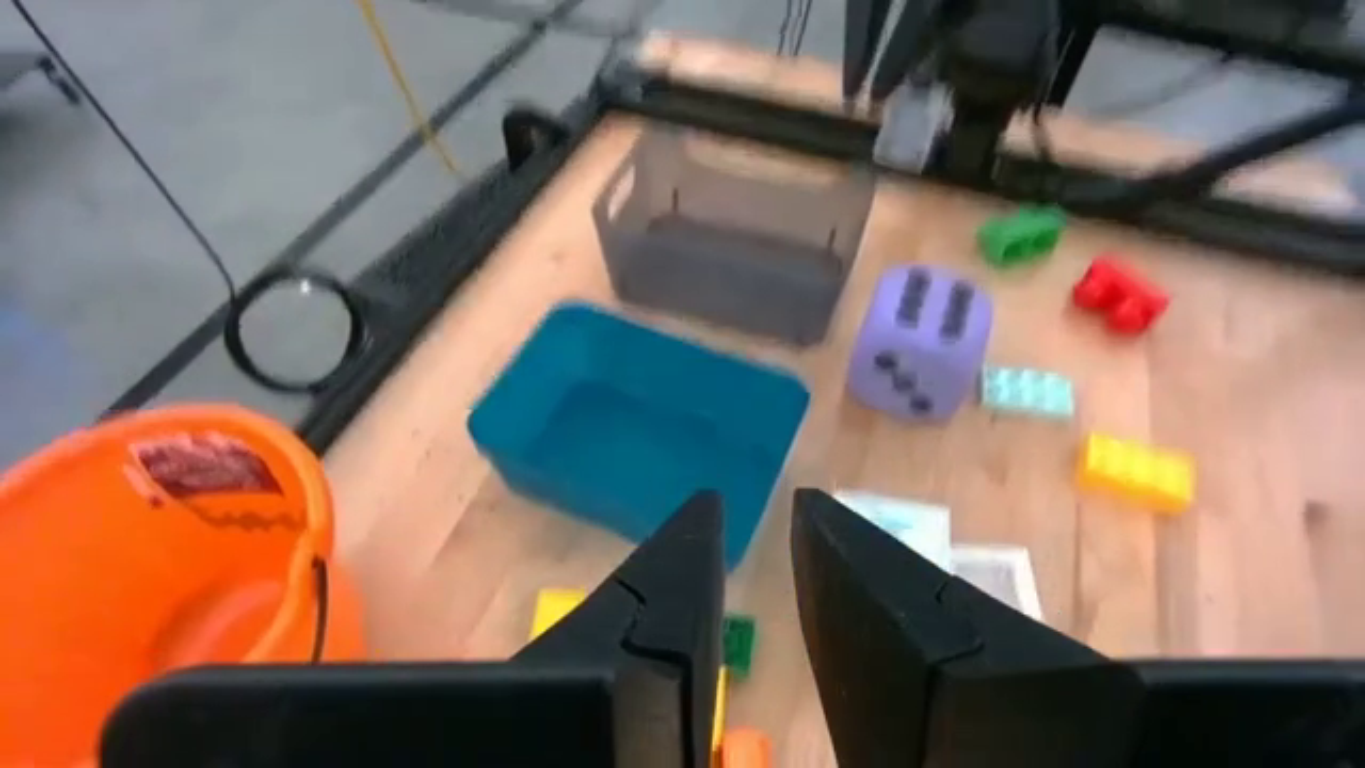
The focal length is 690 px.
The teal tray located at [630, 436]: how wide?
(A) 3.1 centimetres (B) 13.1 centimetres (C) 6.3 centimetres
-> B
how long the teal tray located at [630, 436] in real life
(A) 40.7 centimetres (B) 27.8 centimetres (C) 19.0 centimetres (D) 59.5 centimetres
-> C
From the camera, how far is the teal tray located at [630, 436]?
(A) 33.8 centimetres (B) 48.3 centimetres (C) 69.1 centimetres (D) 23.6 centimetres
-> B
Tell me the distance between the grey tray located at [734, 235] and the teal tray located at [630, 436].
(A) 10.5 centimetres (B) 22.7 centimetres (C) 4.9 centimetres (D) 48.8 centimetres
-> B
Tell me the distance from the camera to the grey tray located at [734, 235].
(A) 121.4 centimetres (B) 61.1 centimetres
-> B
